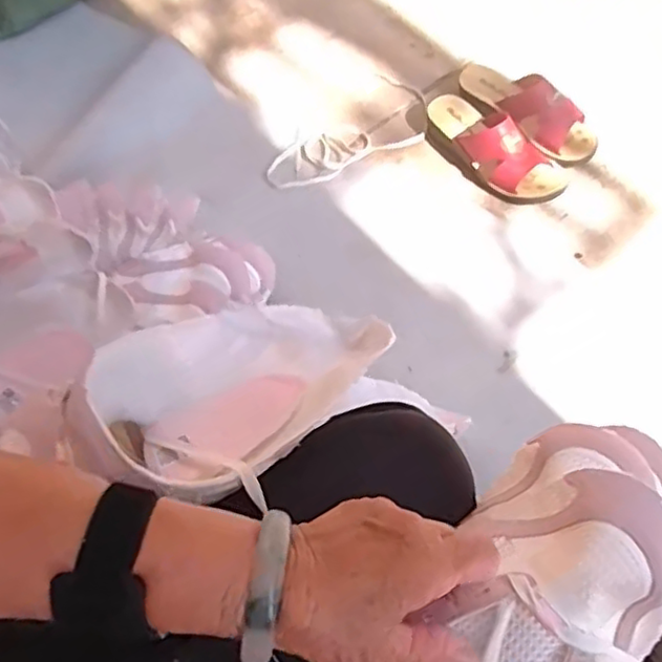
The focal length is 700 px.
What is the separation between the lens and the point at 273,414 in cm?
46.0

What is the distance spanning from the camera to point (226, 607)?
0.940 feet

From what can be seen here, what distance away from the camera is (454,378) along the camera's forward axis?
2.800 ft

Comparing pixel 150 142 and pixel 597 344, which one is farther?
pixel 150 142

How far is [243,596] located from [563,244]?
0.757 m

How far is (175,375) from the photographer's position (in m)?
0.492

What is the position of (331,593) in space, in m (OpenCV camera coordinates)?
(0.000, 0.111, 0.290)

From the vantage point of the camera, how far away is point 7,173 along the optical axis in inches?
29.70

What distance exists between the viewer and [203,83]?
1.063 m

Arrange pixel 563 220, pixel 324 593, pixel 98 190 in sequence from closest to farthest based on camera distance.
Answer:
pixel 324 593 < pixel 98 190 < pixel 563 220

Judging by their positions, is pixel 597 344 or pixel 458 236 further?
pixel 458 236

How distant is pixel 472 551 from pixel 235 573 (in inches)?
4.19

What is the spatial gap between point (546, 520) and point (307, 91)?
857 millimetres

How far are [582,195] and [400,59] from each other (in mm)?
362

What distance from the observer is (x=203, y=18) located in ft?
3.933

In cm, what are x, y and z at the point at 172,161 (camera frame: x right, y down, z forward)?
(-22.1, -23.7, 101.0)

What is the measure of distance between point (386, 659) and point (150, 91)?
3.139 feet

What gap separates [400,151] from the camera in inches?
40.26

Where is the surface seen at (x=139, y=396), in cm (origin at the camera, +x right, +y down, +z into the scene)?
(-12.9, 4.5, 47.7)

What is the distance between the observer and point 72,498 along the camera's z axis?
0.940 feet

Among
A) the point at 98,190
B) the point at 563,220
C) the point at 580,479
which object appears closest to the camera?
the point at 580,479

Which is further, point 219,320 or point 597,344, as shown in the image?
point 597,344

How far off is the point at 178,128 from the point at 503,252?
497mm
